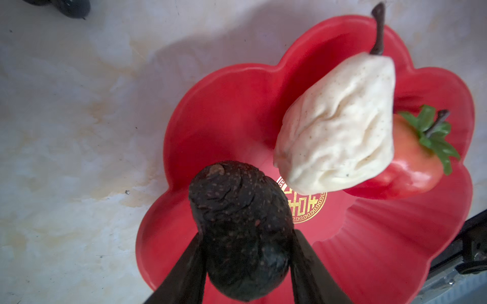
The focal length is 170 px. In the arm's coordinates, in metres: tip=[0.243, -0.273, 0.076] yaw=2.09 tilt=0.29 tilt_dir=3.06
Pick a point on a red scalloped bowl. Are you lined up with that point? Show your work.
Red scalloped bowl: at (378, 242)
Where the gripper would land: (245, 241)
Gap right in the picture ~ 0.146 m
Gap up in the picture ~ -0.061 m
Picture right, in the arm's axes = (cos(yaw), sin(yaw)) = (cos(2.09), sin(2.09)) = (-0.496, 0.868)
Picture up, in the arm's axes = (-sin(yaw), cos(yaw)) = (-0.868, -0.496)
Move = gap right * picture right + gap up * picture up = 0.146 * (-0.496, 0.868) + (-0.061) * (-0.868, -0.496) = (-0.019, 0.157) m
Goal = tip + move = (0.243, -0.273) + (-0.019, 0.157) = (0.224, -0.116) m
Length of the move = sqrt((-0.019)**2 + 0.157**2) = 0.158 m
Lined up (within 0.02 m)? 0.158 >= 0.02, so no
